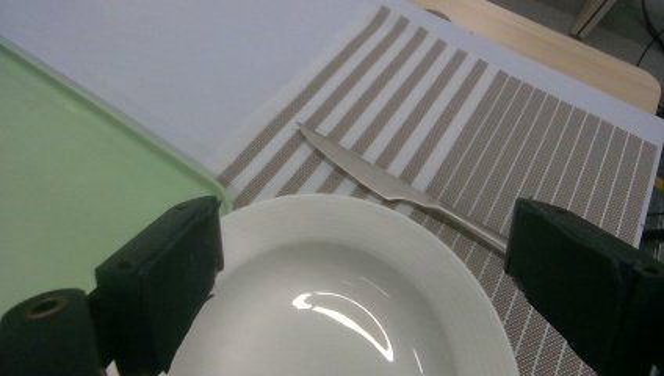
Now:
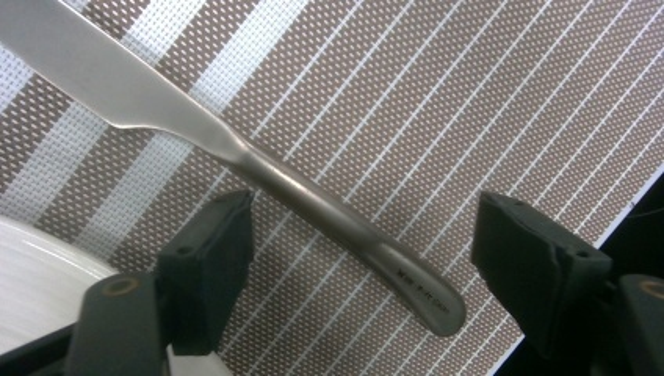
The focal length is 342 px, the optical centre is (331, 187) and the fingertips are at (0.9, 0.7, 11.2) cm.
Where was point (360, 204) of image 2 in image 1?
[509, 232]
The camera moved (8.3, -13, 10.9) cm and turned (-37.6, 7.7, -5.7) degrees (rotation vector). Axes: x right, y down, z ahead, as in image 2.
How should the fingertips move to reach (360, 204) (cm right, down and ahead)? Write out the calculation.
In image 1: (509, 232)
Lens distortion: small
With the camera's turn undone = (509, 232) rotated by (37.6, -7.7, 5.7) degrees = (477, 12)
Shift in y = 12 − 204 = -192 px
Pixels from centre = 12 − 187 = -175 px
Depth = (focal length × move down − pixels from centre × move ahead) / shift = (342 × (-13) − (-175) × 10.9) / (-192) = (-4446 − (-1907.5)) / (-192) = -2538.5 / (-192) = 13.2 cm
Right of the camera = (x − centre x) × depth / focal length = (360 − 331) × 13.2 / 342 = 1.1 cm
Down from the camera = (y − centre y) × depth / focal length = (204 − 187) × 13.2 / 342 = 0.7 cm
Offset = (right, down, depth) − fingertips = (1.1, 0.7, 13.2) − (0.9, 0.7, 11.2) = (0.2, 0.0, 2.0) cm
Is that point where the fingertips would close? no
